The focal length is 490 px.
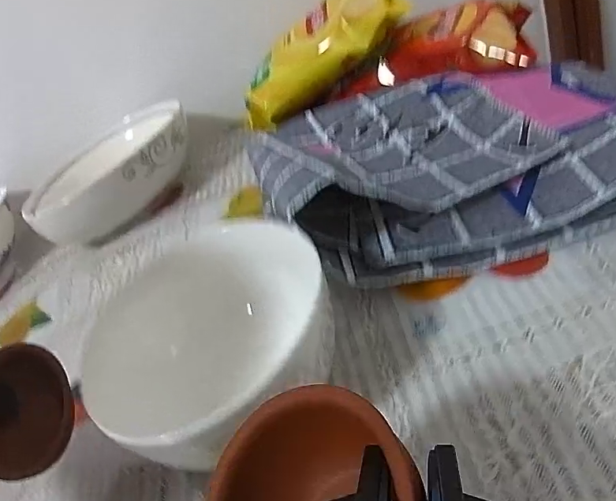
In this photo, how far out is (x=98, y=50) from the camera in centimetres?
50.4

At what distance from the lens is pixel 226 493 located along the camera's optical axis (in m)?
0.120

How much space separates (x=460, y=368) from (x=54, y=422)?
0.663 ft

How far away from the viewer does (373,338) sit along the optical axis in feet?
0.768

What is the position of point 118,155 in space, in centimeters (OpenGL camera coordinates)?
(-22.7, 11.8, -54.1)

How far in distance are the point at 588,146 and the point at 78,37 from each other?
21.08 inches

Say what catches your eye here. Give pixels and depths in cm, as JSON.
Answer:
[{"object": "terracotta bowl", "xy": [297, 470], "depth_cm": 13.1}]

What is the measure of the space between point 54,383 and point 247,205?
0.665ft

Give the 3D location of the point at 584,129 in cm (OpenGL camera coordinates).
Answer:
(16.2, 8.0, -25.6)

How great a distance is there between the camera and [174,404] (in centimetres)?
22.6

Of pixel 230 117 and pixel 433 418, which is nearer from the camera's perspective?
pixel 433 418

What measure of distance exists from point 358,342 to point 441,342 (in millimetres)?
42

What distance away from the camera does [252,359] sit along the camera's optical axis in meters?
0.245

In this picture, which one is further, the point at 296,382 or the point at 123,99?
the point at 123,99

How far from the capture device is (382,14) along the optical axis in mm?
370

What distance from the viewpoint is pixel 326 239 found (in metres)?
0.255

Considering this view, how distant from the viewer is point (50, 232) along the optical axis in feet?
1.394

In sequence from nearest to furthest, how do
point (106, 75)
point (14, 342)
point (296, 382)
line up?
point (296, 382) < point (14, 342) < point (106, 75)
